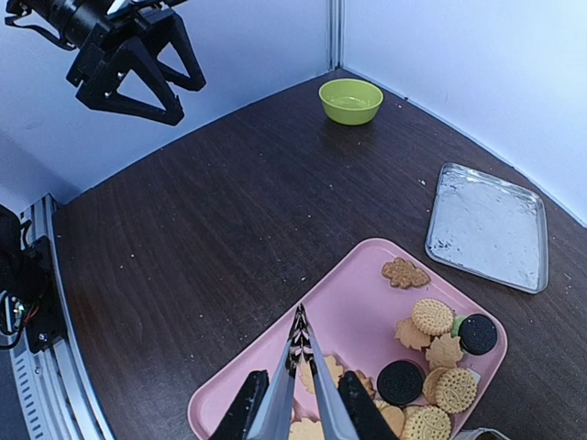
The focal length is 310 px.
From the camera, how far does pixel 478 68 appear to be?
447mm

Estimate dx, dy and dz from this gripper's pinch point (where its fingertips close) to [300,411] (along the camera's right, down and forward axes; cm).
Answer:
(0.0, 13.1, 16.8)

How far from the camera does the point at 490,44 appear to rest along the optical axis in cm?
40.1

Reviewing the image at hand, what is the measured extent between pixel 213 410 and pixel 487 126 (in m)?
0.62

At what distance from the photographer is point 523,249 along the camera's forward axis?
0.36m

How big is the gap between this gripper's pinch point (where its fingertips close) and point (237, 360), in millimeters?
227

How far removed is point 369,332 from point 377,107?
1.194 ft

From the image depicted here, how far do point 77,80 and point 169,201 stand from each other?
274mm

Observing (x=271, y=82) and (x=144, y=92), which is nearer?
(x=144, y=92)

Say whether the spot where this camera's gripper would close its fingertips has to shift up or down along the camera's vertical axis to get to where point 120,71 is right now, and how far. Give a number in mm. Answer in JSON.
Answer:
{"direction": "up", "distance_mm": 159}

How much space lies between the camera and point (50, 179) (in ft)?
1.50

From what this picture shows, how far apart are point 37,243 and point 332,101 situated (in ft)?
1.92

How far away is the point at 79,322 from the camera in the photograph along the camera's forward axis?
32.1 centimetres

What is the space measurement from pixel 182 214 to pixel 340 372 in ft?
0.98

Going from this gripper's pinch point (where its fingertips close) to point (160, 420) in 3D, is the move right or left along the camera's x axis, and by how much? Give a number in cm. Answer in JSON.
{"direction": "left", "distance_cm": 14.6}

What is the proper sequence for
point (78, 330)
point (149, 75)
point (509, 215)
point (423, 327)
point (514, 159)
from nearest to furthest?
1. point (149, 75)
2. point (423, 327)
3. point (78, 330)
4. point (509, 215)
5. point (514, 159)

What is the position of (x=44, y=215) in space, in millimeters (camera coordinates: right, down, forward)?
(-464, -3, 438)

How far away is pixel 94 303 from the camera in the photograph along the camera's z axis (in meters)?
0.34

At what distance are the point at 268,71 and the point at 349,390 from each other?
2.219 ft

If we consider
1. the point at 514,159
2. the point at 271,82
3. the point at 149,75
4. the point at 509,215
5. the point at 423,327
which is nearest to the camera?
the point at 149,75

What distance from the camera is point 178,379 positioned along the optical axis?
28.5cm

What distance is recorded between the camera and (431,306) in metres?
0.31

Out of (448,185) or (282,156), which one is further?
(282,156)

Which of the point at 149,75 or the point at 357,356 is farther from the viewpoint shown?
the point at 357,356

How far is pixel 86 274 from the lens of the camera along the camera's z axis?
0.37 m

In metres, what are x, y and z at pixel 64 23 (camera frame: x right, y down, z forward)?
(-0.188, -0.156, 0.166)

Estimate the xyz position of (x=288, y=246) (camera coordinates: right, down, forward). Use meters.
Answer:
(-0.012, 0.036, 0.387)
